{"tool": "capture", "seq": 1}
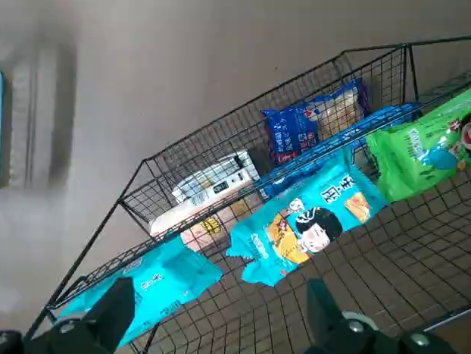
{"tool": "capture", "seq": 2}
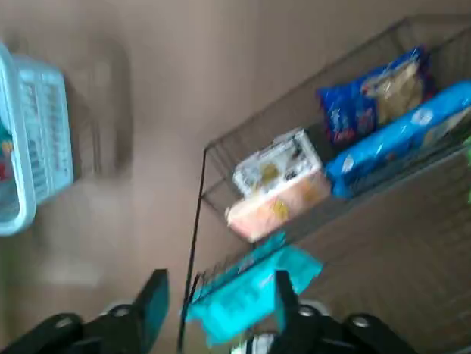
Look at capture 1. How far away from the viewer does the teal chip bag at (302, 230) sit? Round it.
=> 20 cm
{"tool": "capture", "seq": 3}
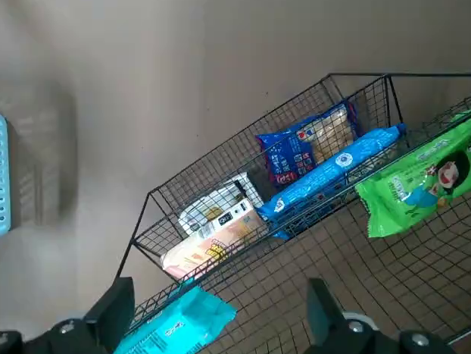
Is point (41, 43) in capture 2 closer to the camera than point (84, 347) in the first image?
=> no
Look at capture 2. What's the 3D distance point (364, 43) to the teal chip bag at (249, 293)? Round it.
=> 50 cm
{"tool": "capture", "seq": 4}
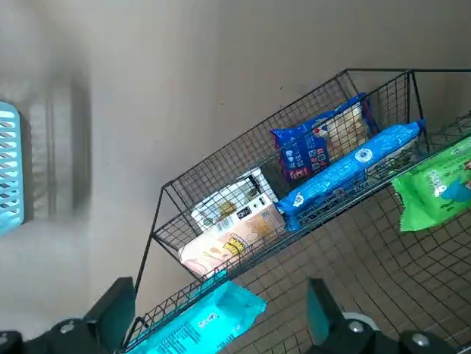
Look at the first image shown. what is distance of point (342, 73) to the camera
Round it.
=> 55 cm
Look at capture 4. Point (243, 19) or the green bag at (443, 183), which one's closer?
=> the green bag at (443, 183)
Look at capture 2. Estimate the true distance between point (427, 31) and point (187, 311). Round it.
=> 60 cm
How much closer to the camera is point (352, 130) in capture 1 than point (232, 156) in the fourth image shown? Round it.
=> 22 cm
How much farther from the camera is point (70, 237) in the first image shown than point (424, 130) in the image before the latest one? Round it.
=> 37 cm
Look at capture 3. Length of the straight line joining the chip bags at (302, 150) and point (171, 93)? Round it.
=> 28 cm
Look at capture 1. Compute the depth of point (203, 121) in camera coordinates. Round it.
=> 57 cm
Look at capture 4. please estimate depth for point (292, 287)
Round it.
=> 63 cm
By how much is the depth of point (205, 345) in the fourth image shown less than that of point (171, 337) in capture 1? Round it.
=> 39 cm
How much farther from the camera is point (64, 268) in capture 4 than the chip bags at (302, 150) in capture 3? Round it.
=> 9 cm
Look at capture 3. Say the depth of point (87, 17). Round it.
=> 57 cm
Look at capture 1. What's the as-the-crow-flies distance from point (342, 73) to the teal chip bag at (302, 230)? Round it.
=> 45 cm
